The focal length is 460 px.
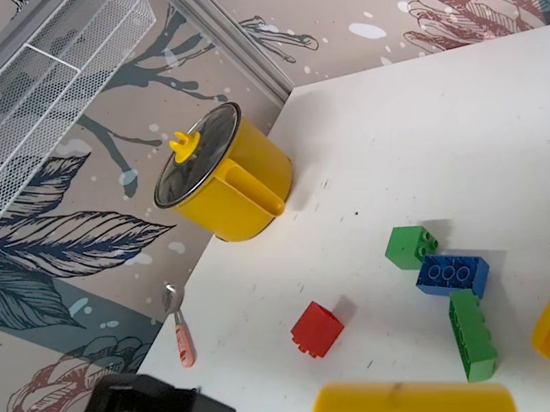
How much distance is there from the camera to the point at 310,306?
0.508 m

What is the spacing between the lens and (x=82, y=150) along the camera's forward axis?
803 mm

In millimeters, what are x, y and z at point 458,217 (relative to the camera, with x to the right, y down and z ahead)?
(191, 11, 453)

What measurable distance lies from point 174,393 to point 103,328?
0.706 metres

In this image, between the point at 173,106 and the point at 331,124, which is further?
the point at 173,106

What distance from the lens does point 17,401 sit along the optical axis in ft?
2.526

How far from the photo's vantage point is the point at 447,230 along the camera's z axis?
0.456 metres

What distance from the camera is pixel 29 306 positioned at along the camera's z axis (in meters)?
0.774

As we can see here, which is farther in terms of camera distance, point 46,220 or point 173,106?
point 173,106

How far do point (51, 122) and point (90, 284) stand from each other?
236 millimetres

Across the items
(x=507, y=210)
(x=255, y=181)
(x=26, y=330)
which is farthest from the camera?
(x=26, y=330)

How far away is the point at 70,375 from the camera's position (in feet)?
2.629

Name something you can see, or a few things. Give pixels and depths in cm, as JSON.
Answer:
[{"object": "spare blue brick", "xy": [451, 273], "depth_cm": 40.0}, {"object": "spare red brick", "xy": [318, 328], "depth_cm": 48.9}]

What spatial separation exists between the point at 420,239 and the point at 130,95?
1.869ft

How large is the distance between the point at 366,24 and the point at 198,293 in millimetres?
467

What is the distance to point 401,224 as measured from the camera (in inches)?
20.17

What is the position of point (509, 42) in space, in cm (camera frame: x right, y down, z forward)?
(29.4, -19.6, 52.9)

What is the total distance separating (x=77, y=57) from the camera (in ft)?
2.389
